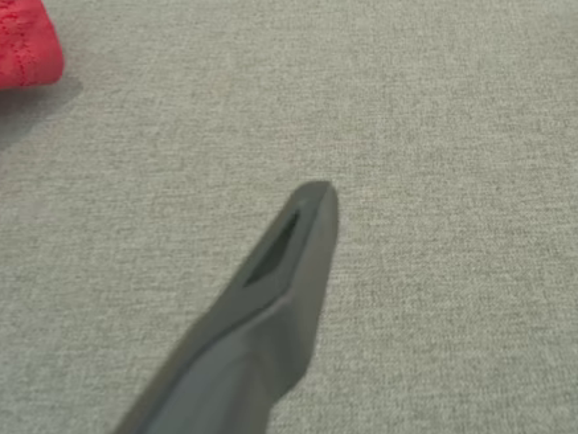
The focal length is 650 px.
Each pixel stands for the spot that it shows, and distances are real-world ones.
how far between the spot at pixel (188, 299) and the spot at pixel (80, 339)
approx. 31 mm
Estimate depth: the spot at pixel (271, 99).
approx. 268 mm
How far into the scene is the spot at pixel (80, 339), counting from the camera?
approx. 209 mm
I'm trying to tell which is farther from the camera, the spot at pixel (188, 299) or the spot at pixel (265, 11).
the spot at pixel (265, 11)
